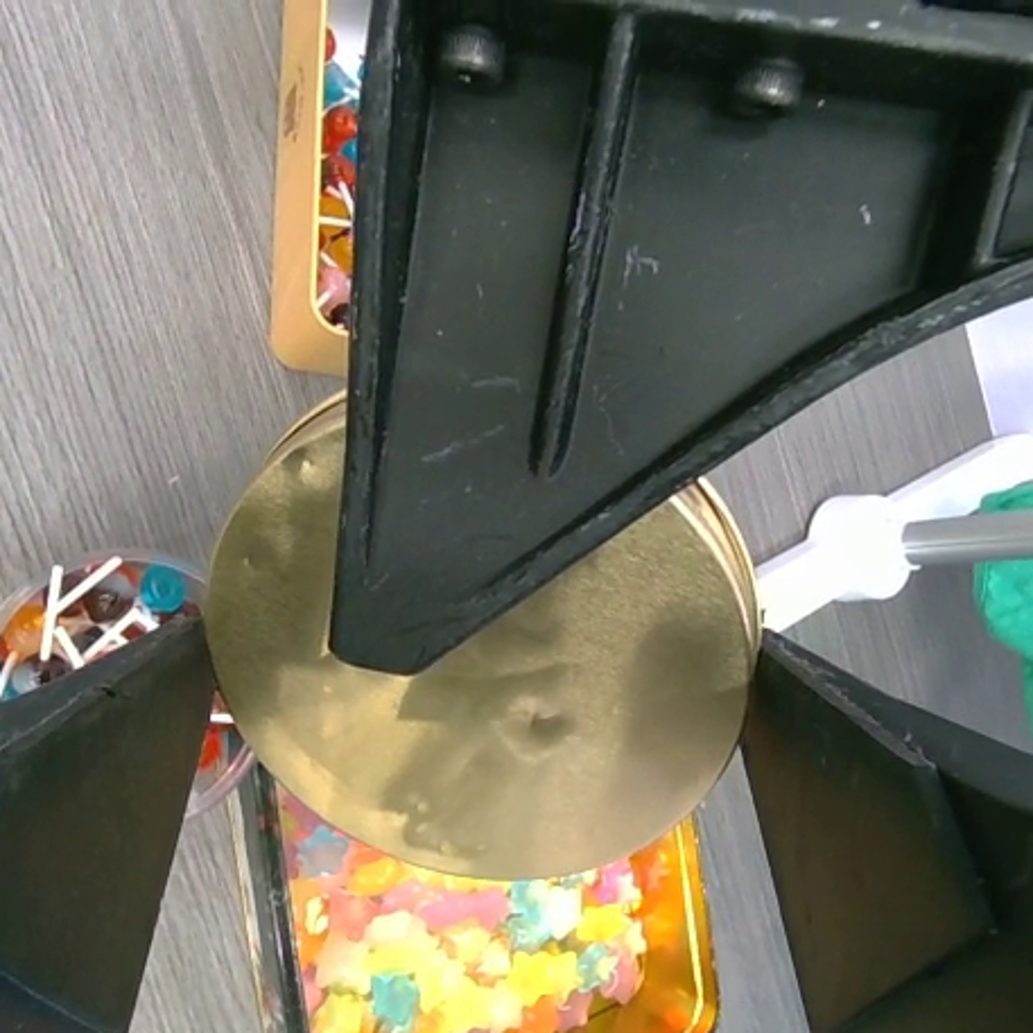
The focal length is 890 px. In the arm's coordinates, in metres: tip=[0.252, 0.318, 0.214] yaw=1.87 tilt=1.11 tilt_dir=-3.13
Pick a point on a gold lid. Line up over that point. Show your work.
Gold lid: pixel (507, 699)
Spot straight below the gripper: (468, 648)
Offset right in the picture ≈ -0.005 m, ignoring height (the point only appears right of the landing spot because of the viewpoint)
Offset up in the picture ≈ -0.008 m
Picture right, in the arm's axes = (cos(yaw), sin(yaw)) = (cos(1.87), sin(1.87)) = (-0.295, 0.956)
Picture up, in the arm's axes = (-sin(yaw), cos(yaw)) = (-0.956, -0.295)
Move = offset right × picture right + offset up × picture up = -0.005 × (-0.295, 0.956) + (-0.008) × (-0.956, -0.295) = (0.009, -0.002) m
Target = tip + move = (0.252, 0.318) + (0.009, -0.002) = (0.261, 0.316) m
Distance to move = √(0.009² + (-0.002)²) = 0.009 m
Lined up to begin with (within 0.02 m)? 0.009 < 0.02, so yes
